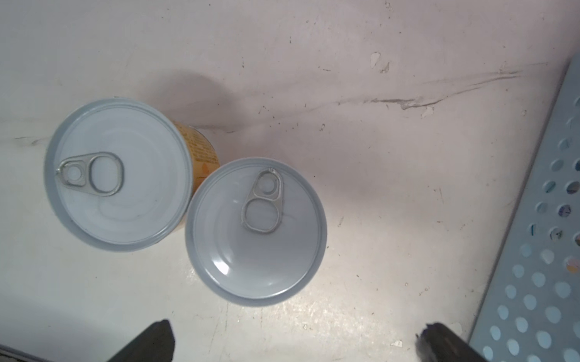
[request] what depth is the spot at (257,87) at
[reply] It's about 0.197 meters away.
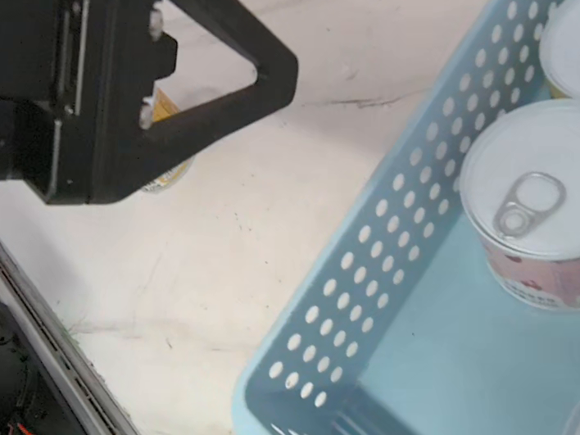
[request] what depth is the spot at (402,166) at
[reply] It's about 0.277 meters away.
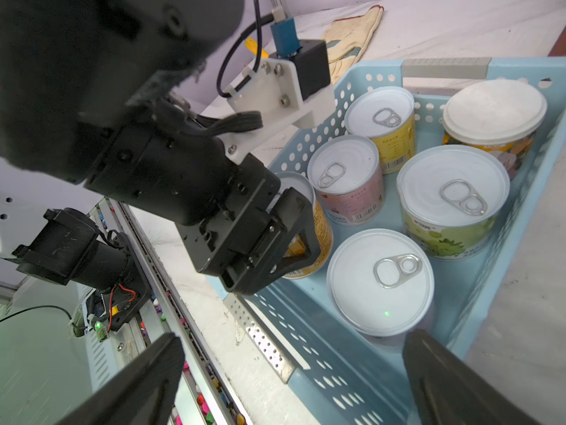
[request] what depth is the spot at (136,272) at
[reply] It's about 0.403 meters away.
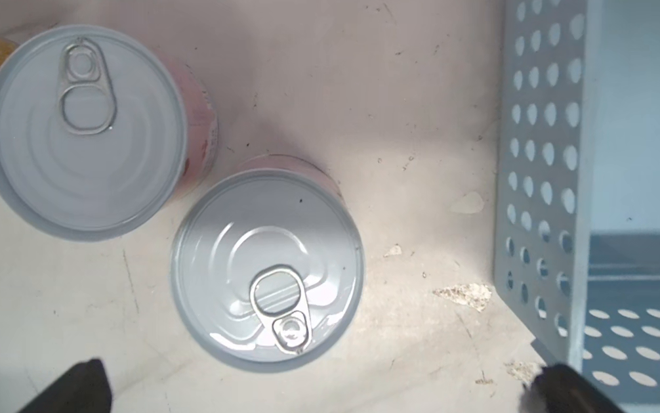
[request] what depth is the spot at (397,113) at
[reply] It's about 0.224 meters away.
